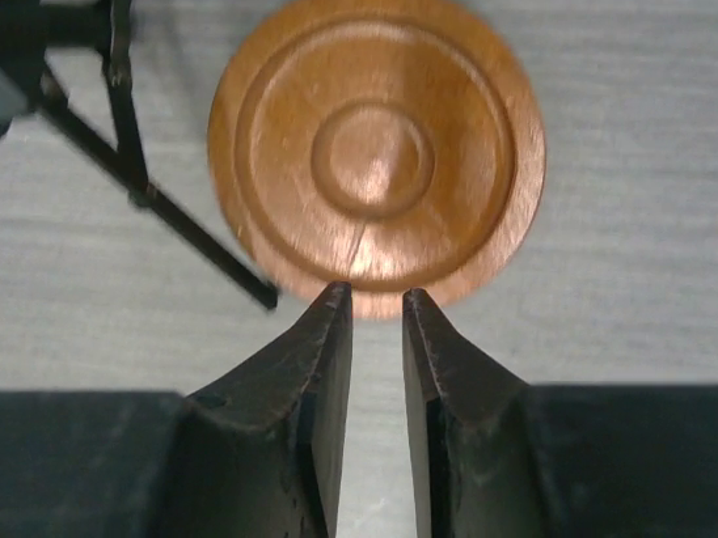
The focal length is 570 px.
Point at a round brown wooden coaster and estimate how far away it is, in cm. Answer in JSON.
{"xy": [375, 126], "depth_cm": 18.4}
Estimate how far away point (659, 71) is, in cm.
17.3
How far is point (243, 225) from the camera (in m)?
0.196
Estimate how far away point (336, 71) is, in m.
0.177
